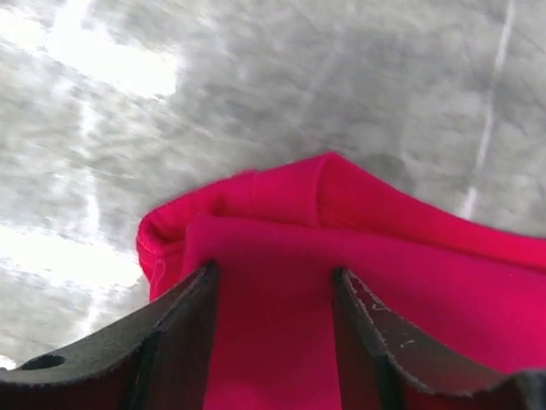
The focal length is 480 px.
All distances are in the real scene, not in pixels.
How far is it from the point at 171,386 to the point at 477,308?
4.58 inches

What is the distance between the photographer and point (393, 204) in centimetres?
16.0

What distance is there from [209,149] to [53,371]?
97mm

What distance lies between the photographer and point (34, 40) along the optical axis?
142mm

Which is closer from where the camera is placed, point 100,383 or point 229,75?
point 100,383

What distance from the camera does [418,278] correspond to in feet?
0.54

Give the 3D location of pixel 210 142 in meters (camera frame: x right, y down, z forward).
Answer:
(-0.020, -0.020, 0.154)

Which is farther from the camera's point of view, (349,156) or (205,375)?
(349,156)

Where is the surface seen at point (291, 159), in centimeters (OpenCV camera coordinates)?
(0.6, -1.5, 15.8)

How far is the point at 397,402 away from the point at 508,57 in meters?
0.14

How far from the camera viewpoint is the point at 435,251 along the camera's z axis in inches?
6.39

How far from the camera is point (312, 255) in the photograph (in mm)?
159

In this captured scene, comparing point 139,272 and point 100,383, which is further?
point 139,272

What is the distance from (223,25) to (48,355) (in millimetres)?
106

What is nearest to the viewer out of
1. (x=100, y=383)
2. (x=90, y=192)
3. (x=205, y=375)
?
(x=100, y=383)

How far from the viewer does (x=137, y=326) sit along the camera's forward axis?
9.5 cm

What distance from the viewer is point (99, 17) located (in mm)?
143

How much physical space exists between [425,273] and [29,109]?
5.42 inches

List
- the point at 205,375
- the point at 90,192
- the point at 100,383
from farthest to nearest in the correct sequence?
1. the point at 90,192
2. the point at 205,375
3. the point at 100,383

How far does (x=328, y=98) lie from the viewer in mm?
154

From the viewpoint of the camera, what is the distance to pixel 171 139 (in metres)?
0.15

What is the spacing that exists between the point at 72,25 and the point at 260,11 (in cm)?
5.5

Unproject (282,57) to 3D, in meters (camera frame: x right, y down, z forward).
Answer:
(0.003, -0.046, 0.150)
